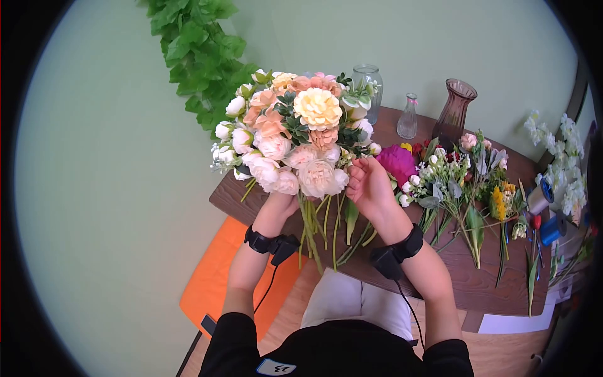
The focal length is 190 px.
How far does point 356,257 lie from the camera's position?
15.34 inches

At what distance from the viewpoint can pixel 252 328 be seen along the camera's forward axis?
0.847ft

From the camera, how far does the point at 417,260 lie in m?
0.251

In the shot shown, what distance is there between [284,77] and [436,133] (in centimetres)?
50.2

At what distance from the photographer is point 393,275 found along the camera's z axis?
0.886 feet

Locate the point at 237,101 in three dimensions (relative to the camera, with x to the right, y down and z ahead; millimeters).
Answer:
(-94, -104, 225)

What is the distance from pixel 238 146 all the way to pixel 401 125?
1.636 feet

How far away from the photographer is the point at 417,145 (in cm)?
48.7

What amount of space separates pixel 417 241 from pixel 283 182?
0.215 meters

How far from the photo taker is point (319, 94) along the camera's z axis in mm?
162

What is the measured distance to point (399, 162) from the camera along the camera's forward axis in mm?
414

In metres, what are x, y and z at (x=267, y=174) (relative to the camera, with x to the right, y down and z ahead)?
(-0.044, -0.006, 0.197)

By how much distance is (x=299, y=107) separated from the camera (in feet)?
0.535

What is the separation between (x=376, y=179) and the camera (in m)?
0.275

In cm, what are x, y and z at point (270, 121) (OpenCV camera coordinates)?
(-4.0, -6.0, 18.7)

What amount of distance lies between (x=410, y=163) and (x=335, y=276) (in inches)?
15.83

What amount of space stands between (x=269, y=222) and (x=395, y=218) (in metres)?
0.197

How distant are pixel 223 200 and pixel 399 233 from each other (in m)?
0.503
